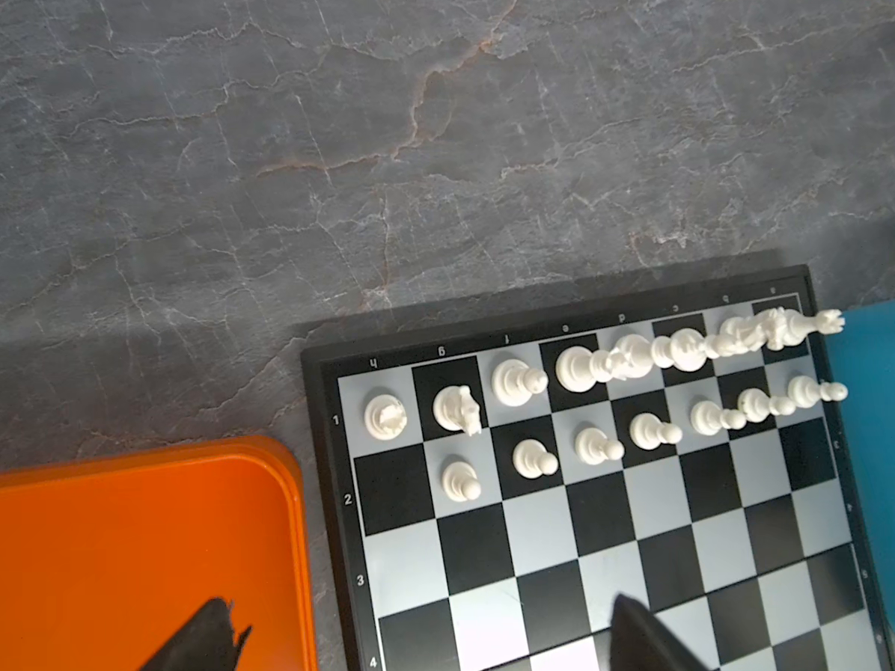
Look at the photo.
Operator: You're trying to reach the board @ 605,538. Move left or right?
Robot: right
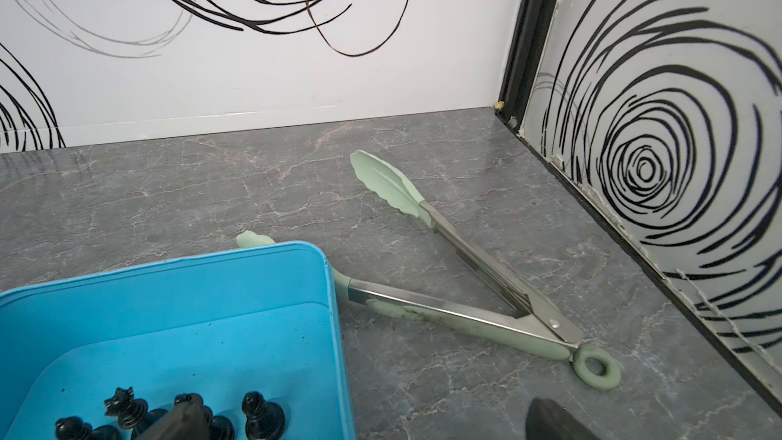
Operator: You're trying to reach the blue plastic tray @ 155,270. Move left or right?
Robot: left
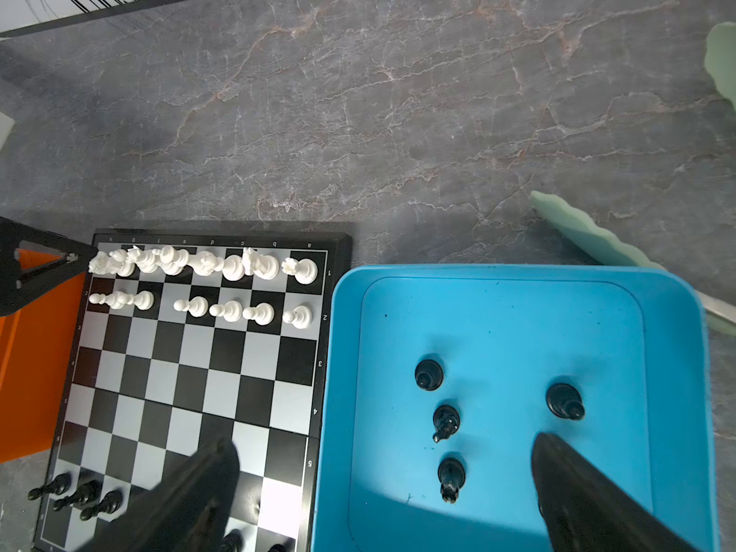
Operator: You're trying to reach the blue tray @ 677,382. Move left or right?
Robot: right
